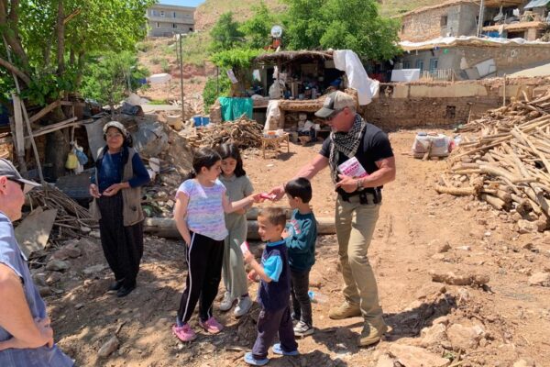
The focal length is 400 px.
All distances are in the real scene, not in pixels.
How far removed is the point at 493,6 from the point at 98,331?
36023mm

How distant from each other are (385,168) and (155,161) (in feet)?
22.2

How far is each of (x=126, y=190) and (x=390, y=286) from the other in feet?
9.72

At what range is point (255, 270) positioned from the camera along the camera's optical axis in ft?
9.09

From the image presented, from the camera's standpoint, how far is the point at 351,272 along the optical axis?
11.6 feet

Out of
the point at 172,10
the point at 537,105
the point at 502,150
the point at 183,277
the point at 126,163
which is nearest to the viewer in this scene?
the point at 126,163

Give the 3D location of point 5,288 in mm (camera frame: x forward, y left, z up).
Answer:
(1424, 967, -376)

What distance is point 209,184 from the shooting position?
3207 millimetres

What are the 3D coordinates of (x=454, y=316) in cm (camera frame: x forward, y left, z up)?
(334, -151, -111)

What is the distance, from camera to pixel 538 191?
6484 mm

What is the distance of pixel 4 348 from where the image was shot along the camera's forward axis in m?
1.60

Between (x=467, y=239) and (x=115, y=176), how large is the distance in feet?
17.4

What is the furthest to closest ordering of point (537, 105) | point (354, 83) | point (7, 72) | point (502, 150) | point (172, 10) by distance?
point (172, 10), point (354, 83), point (537, 105), point (502, 150), point (7, 72)

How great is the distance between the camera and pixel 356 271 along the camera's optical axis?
3238 mm

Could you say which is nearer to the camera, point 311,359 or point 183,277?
point 311,359

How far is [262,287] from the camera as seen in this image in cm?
288

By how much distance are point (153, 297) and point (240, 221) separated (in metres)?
1.30

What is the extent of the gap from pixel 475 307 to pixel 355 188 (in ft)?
4.92

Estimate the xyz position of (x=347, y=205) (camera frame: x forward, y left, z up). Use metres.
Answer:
(3.43, -0.63, -0.19)

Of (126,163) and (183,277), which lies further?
(183,277)

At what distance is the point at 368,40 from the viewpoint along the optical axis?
69.5 ft

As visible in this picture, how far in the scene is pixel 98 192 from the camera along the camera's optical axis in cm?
388

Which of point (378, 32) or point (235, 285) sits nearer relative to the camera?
point (235, 285)
